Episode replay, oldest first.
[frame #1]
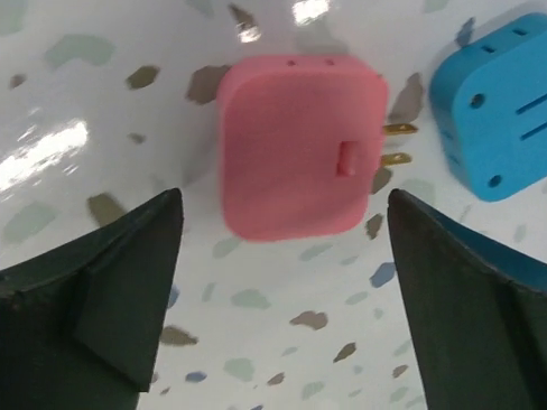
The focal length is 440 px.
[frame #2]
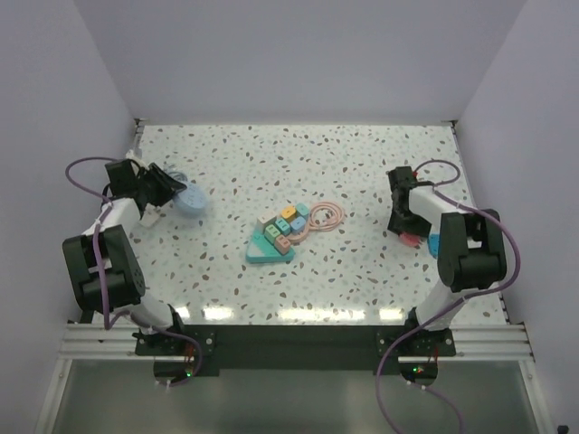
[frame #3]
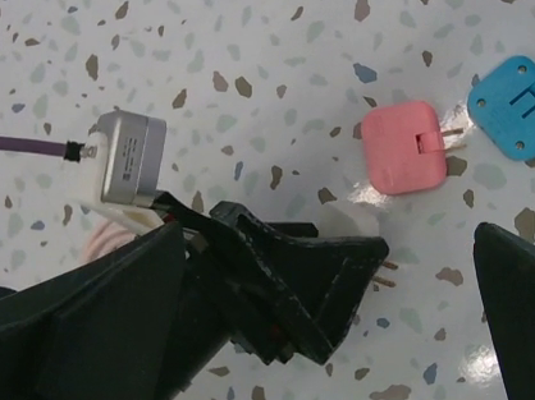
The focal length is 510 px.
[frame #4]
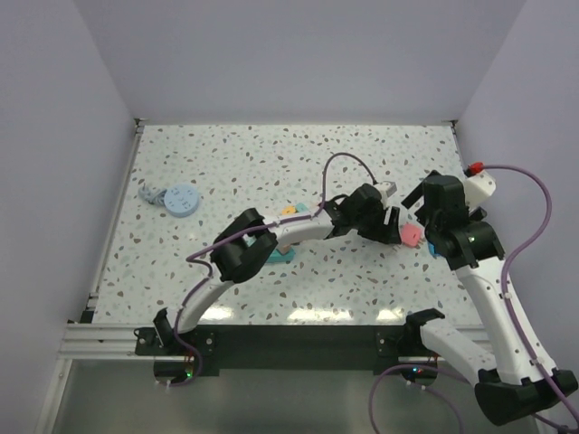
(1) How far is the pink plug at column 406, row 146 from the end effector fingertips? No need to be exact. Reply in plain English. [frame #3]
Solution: Distance from the fingertips to the pink plug at column 406, row 146: 23 centimeters.
